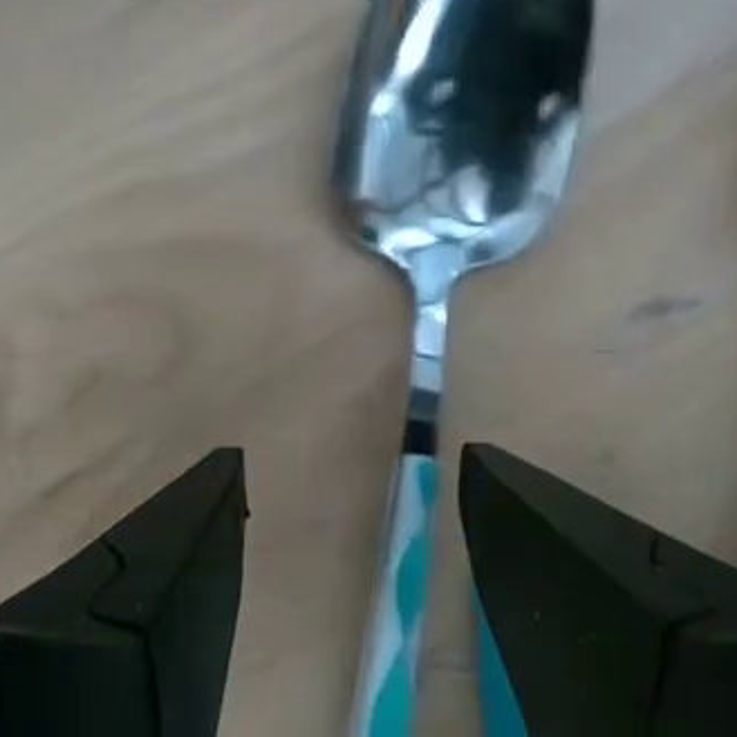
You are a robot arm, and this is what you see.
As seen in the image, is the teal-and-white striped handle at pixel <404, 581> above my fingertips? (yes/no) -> No.
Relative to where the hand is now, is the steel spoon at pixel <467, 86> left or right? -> Right!
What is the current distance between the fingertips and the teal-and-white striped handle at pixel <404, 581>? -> I estimate 23 mm.
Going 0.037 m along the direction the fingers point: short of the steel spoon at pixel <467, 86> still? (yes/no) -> no
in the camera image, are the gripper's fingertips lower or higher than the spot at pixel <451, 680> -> The gripper's fingertips are higher in the camera image.
